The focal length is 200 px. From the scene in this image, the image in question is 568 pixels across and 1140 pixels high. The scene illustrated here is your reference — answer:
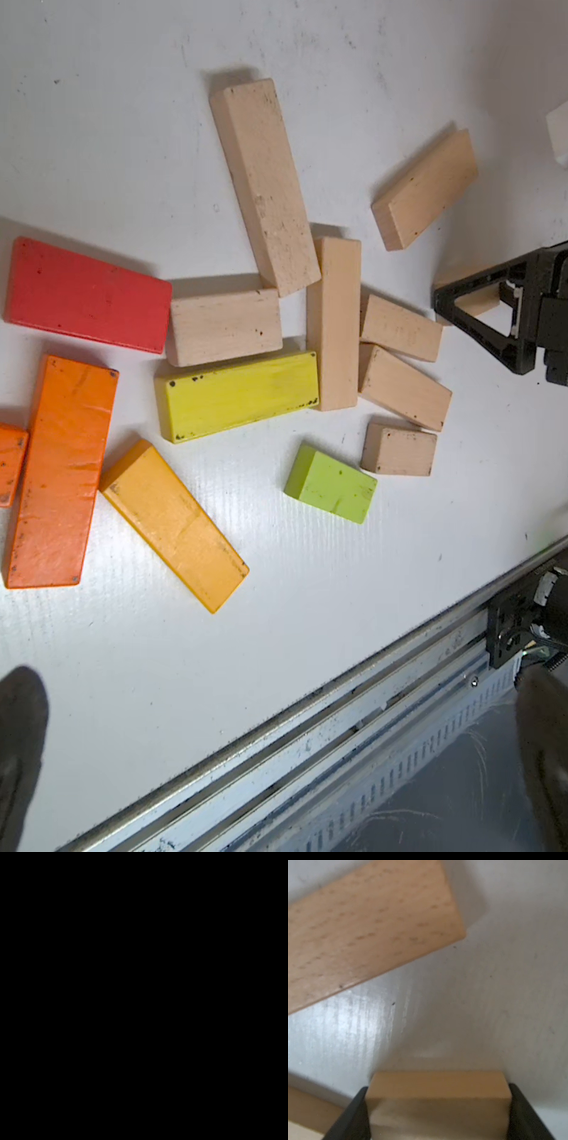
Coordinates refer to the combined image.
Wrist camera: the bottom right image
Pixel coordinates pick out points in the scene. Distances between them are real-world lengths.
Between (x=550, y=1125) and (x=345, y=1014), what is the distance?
0.392 ft

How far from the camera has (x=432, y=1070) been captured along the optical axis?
102 millimetres

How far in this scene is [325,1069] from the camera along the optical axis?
10.6 cm

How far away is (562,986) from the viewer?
86mm

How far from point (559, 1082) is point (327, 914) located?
12.3cm

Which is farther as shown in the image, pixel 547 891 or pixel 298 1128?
pixel 298 1128

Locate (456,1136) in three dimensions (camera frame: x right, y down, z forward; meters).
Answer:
(0.012, 0.055, 0.093)

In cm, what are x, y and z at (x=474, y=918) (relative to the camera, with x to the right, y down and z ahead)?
(1.8, -2.9, 7.5)

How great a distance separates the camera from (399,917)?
0.209 ft

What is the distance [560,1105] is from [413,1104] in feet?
0.256

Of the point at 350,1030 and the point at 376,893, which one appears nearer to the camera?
the point at 376,893

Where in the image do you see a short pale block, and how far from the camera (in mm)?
(438, 1084), 94 mm

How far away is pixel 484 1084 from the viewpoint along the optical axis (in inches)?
3.69

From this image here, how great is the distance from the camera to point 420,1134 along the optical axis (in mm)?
93

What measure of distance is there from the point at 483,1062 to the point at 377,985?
0.198 ft

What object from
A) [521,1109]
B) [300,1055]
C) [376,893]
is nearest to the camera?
[376,893]

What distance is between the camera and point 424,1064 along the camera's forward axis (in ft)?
0.330

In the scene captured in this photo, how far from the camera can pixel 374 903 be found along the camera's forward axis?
2.47 inches
